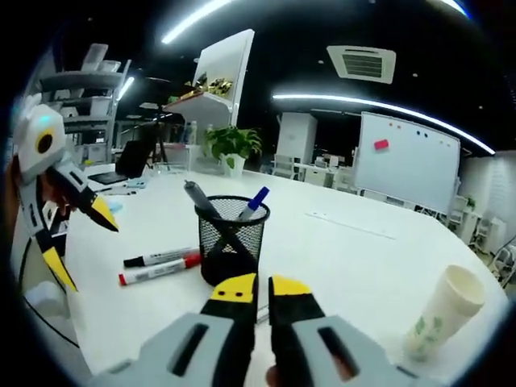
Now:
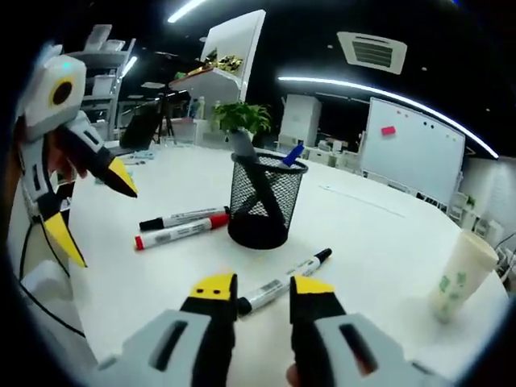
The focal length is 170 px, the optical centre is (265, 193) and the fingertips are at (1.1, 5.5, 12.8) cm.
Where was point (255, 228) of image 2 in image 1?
[227, 267]
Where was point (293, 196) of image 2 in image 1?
[257, 240]
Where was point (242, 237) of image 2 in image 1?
[213, 277]
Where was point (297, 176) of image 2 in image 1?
[258, 224]
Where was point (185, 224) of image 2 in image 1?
[163, 263]
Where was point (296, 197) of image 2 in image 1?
[259, 243]
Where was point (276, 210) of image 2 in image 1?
[244, 252]
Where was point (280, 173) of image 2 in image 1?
[240, 225]
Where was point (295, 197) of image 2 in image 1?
[258, 243]
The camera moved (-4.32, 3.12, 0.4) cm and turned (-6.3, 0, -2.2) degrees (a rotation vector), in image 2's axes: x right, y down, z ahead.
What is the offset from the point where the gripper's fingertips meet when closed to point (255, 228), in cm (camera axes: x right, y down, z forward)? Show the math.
Same point in image 1: (227, 267)
Lens distortion: too large to triangulate
Depth by eye ≈ 18.0 cm
Right of the camera = (x - centre x) · depth / focal length = (255 - 265) · 18.0 / 170 = -1.1 cm
Down from the camera = (y - centre y) · depth / focal length = (228 - 193) · 18.0 / 170 = 3.7 cm
From the fingertips = (right, down, depth) - fingertips = (-1.1, 3.7, 18.0) - (1.1, 5.5, 12.8) = (-2.2, -1.8, 5.2) cm
Between the fingers? no
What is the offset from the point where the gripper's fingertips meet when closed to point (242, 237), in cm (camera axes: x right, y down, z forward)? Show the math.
Same point in image 1: (213, 277)
Lens distortion: too large to triangulate
Depth by eye ≈ 18.9 cm
Right of the camera ≈ -2.7 cm
Down from the camera ≈ 5.0 cm
From the fingertips = (right, down, depth) - fingertips = (-2.7, 5.0, 18.9) - (1.1, 5.5, 12.8) = (-3.8, -0.5, 6.1) cm
Between the fingers? no
